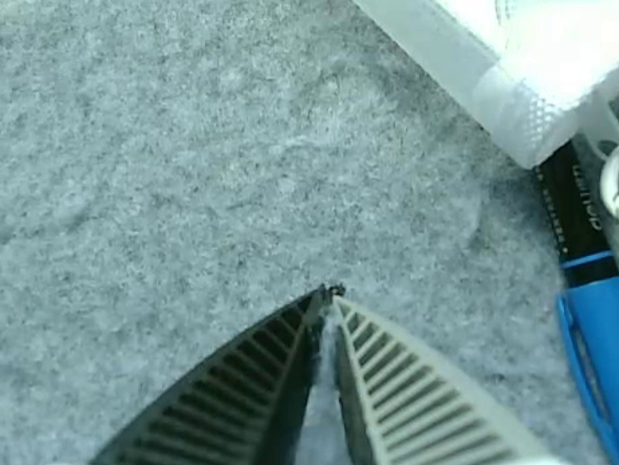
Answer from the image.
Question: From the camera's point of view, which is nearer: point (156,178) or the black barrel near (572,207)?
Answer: the black barrel near (572,207)

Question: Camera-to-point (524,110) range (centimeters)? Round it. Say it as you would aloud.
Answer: ten centimetres

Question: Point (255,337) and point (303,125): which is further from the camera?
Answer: point (303,125)

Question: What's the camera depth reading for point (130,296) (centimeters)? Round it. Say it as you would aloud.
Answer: sixteen centimetres

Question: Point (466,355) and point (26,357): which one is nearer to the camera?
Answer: point (466,355)

